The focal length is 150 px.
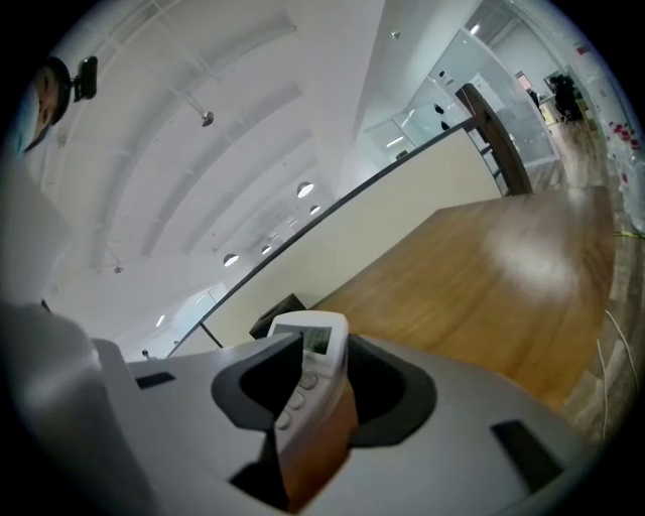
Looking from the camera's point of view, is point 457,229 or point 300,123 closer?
point 457,229

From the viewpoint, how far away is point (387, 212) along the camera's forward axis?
1.840 ft

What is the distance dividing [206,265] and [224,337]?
519.0 cm

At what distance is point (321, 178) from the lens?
14.953 ft

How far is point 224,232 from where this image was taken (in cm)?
416.2

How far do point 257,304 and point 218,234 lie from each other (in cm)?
467.1

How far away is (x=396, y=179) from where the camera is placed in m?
0.543

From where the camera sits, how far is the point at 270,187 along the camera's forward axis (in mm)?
4060

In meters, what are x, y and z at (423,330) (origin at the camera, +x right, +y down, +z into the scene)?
(0.153, 0.110, 0.196)

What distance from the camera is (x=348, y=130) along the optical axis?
237.6cm

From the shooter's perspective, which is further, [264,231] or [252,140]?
[264,231]

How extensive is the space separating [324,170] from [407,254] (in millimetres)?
4613

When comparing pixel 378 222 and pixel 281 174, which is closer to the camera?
pixel 378 222

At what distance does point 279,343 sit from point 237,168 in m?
4.047

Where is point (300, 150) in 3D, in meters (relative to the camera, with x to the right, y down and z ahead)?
(-0.595, -2.817, 3.482)

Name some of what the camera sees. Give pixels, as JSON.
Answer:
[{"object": "calculator", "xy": [314, 347]}]

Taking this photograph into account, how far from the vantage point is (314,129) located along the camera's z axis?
2.888m

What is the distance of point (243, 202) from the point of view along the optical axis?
12.744 ft
